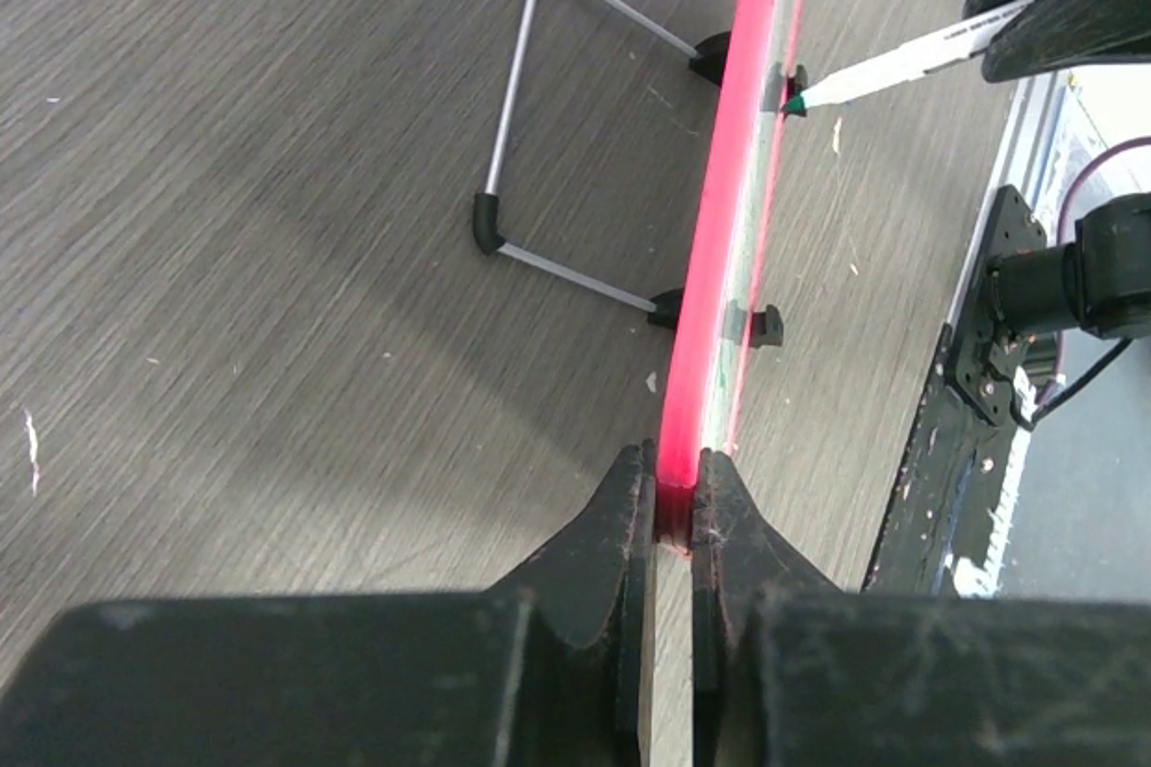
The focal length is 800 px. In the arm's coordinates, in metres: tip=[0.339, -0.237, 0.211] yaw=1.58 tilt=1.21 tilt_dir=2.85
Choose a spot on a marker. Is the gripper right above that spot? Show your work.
Marker: pixel (953, 43)
Going straight down, the gripper lands at: (353, 508)
Offset right in the picture ≈ 0.083 m
Offset up in the picture ≈ 0.117 m
Picture right, in the arm's axes = (cos(yaw), sin(yaw)) = (cos(1.58), sin(1.58)) = (-0.009, 1.000)
Picture up, in the arm's axes = (-sin(yaw), cos(yaw)) = (-1.000, -0.009)
Move = offset right × picture right + offset up × picture up = 0.083 × (-0.009, 1.000) + 0.117 × (-1.000, -0.009) = (-0.118, 0.082) m
Goal = tip + move = (0.339, -0.237) + (-0.118, 0.082) = (0.221, -0.155) m
Length of the move = √((-0.118)² + 0.082²) = 0.144 m
Lined up (within 0.02 m)? 0.144 ≥ 0.02, so no
